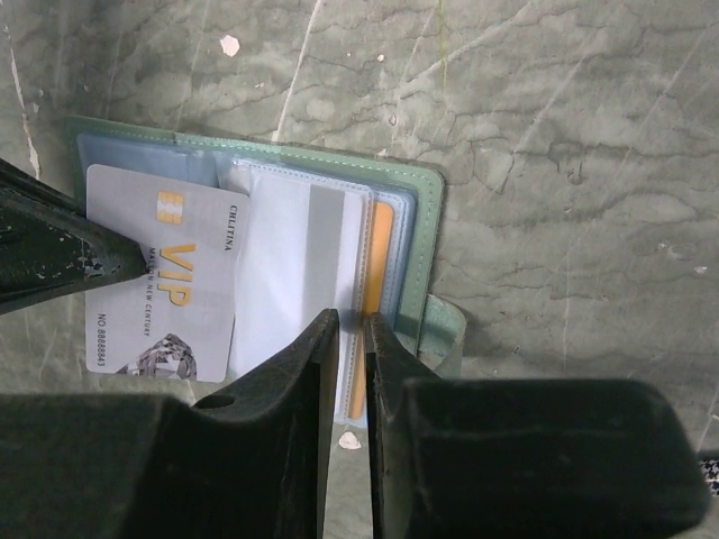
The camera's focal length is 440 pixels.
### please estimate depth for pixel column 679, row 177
11.4 centimeters

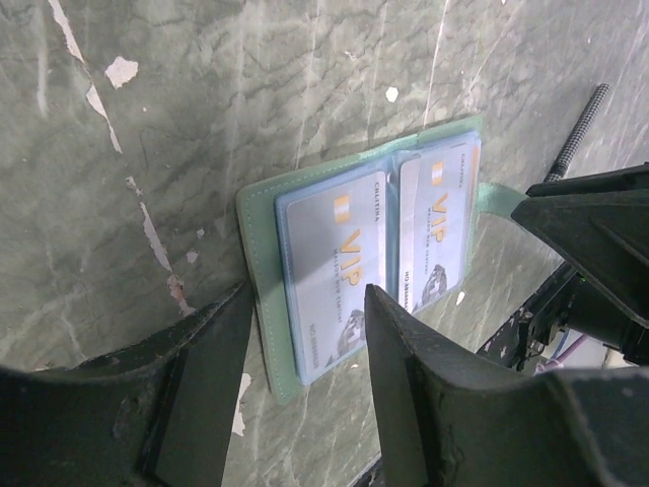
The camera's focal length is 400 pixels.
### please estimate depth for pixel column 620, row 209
18.0 centimeters

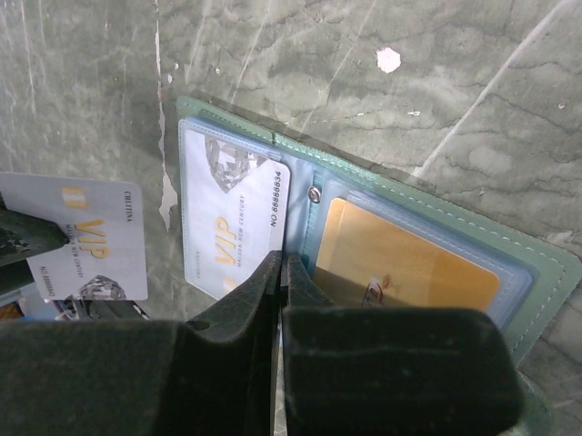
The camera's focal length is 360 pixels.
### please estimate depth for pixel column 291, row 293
9.8 centimeters

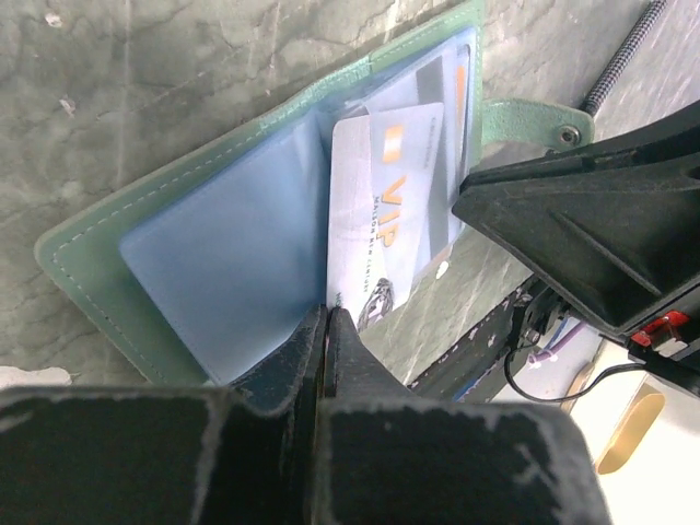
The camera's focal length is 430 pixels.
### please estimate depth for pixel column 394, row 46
13.6 centimeters

